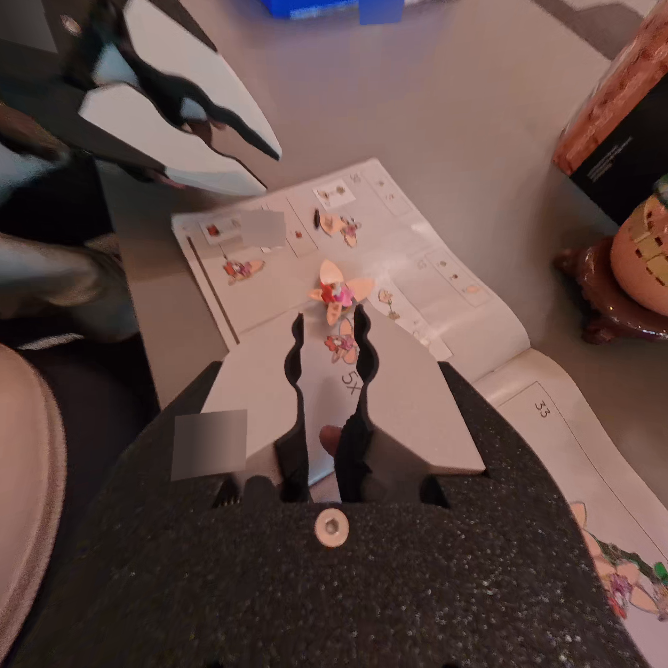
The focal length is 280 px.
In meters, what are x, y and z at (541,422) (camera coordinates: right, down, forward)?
(0.122, 0.052, 0.165)

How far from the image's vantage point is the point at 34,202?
227 mm

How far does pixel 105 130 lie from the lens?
14.4 centimetres

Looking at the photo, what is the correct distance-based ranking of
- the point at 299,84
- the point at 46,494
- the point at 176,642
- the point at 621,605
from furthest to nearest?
the point at 299,84, the point at 46,494, the point at 621,605, the point at 176,642

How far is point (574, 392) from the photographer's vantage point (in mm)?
172

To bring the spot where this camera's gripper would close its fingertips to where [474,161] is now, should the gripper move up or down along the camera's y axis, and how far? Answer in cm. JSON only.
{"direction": "up", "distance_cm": 14.6}

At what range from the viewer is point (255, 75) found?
11.00 inches

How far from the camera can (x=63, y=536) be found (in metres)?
0.163

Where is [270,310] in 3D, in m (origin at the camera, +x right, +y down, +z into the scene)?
(-0.042, -0.015, 0.188)

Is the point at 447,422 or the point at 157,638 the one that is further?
the point at 447,422

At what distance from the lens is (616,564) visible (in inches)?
5.73

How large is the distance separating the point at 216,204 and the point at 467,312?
0.669ft

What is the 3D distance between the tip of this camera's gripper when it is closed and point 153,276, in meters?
0.135

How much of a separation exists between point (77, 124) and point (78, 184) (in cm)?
13.1

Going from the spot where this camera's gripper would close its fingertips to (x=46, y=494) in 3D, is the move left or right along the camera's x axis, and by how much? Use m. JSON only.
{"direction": "left", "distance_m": 0.164}

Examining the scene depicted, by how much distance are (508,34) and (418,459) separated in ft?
1.696

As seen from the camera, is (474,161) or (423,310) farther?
(474,161)

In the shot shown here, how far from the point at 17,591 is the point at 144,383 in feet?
0.484

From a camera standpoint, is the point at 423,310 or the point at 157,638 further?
the point at 423,310

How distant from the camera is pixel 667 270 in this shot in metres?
0.143

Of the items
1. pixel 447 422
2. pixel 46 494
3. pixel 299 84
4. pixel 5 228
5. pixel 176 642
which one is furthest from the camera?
pixel 299 84

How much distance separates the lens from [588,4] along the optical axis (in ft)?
1.252

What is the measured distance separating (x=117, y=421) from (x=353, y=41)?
446mm

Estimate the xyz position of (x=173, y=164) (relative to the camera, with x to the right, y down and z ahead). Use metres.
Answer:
(-0.089, -0.094, 0.156)

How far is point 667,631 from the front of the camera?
13.6 centimetres

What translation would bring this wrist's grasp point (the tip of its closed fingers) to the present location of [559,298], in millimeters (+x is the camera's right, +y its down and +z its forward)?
(167, -16, 62)

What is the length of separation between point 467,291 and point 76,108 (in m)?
0.245
